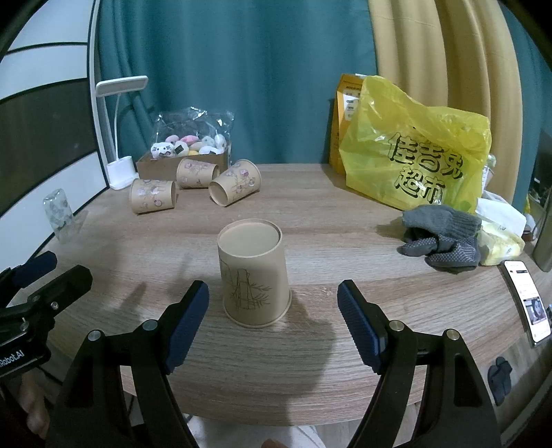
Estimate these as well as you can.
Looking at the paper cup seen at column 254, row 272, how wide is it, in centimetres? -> 5.6
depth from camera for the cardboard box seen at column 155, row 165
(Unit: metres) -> 0.478
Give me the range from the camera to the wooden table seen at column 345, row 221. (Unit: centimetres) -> 33.5
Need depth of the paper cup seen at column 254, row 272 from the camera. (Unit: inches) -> 6.2
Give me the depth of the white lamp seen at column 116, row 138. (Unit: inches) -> 18.8
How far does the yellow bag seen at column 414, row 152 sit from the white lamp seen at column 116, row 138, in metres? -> 0.777
